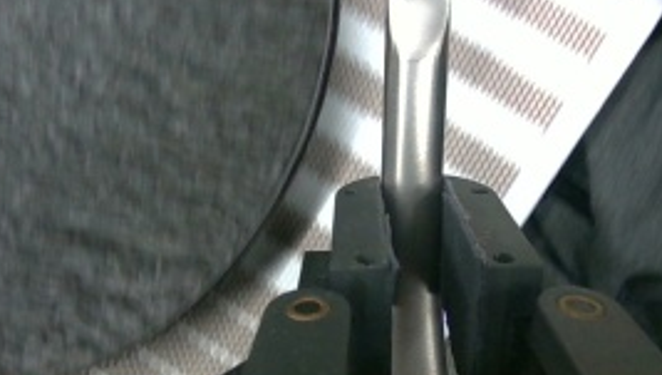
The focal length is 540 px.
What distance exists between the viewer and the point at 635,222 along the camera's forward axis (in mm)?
206

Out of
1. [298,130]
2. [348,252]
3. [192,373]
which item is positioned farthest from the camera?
[192,373]

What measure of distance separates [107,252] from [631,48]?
0.153 meters

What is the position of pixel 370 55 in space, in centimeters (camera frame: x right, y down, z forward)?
(1.1, -3.7, 15.2)

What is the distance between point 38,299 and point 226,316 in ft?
0.161

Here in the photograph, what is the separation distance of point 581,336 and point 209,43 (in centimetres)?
11.4

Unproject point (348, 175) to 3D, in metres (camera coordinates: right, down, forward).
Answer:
(0.005, -0.004, 0.154)

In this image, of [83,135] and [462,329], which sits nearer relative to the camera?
[462,329]

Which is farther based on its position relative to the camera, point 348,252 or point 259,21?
point 259,21

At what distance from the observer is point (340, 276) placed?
0.074 metres

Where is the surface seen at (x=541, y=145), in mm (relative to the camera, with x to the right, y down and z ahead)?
(60, -12, 148)

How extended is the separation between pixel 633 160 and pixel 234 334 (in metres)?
0.162

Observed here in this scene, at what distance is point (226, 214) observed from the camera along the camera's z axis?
137 mm

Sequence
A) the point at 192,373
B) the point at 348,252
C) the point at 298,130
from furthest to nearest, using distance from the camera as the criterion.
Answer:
the point at 192,373
the point at 298,130
the point at 348,252

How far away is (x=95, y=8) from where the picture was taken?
14.7 centimetres

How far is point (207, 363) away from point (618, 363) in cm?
12.5

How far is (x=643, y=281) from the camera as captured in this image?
0.222 metres

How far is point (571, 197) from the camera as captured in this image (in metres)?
0.215

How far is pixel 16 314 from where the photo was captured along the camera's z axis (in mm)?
146

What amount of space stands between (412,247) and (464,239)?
1.5 cm

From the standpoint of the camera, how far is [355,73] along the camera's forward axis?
0.152 metres

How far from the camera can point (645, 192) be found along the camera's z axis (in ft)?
0.666
